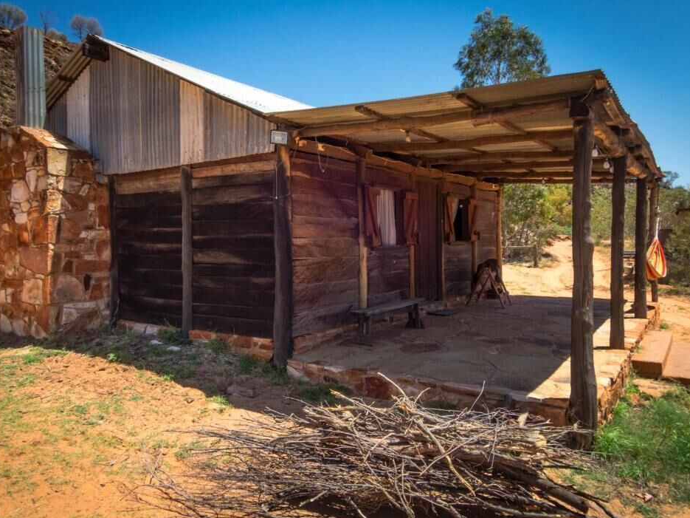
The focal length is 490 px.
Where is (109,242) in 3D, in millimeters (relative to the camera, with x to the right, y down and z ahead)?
(-3947, -285, 8108)

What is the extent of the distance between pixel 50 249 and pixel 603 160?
28.2ft

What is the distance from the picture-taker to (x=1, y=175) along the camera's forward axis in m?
7.92

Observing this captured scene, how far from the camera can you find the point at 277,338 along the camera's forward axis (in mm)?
6065

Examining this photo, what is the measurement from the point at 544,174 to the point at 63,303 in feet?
29.3

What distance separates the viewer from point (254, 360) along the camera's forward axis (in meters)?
6.29

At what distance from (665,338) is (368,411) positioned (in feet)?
20.3

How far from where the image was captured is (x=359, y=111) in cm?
501

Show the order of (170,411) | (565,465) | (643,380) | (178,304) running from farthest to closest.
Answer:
1. (178,304)
2. (643,380)
3. (170,411)
4. (565,465)

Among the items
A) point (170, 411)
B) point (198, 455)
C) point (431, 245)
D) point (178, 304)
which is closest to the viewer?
point (198, 455)

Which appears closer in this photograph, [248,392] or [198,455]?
[198,455]

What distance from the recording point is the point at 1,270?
26.1 ft

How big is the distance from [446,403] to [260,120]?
392 cm

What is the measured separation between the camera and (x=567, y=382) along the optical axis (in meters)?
4.81

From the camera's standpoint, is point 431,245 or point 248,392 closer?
point 248,392

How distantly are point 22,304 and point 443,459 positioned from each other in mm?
7262

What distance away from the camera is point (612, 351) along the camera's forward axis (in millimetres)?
6120

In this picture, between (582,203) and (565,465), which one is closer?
(565,465)

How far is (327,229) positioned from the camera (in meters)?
6.73

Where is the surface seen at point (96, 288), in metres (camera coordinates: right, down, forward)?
(-4.07, 0.48, 7.91)

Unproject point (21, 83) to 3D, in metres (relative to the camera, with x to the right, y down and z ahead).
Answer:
(-5.40, -2.92, 8.06)

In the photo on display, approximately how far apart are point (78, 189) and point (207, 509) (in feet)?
20.3

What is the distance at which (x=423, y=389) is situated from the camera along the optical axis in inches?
198
